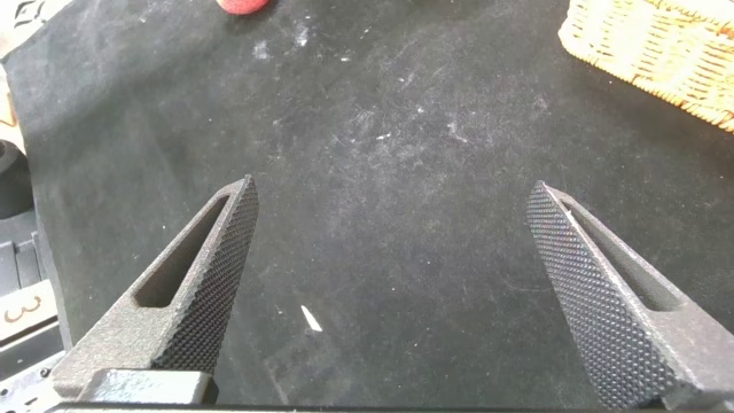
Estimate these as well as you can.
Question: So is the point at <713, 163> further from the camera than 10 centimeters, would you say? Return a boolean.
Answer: true

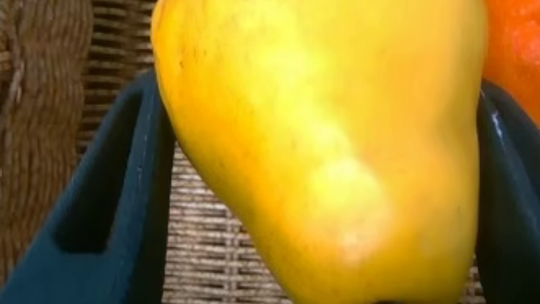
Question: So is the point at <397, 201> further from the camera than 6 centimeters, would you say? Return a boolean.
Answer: true

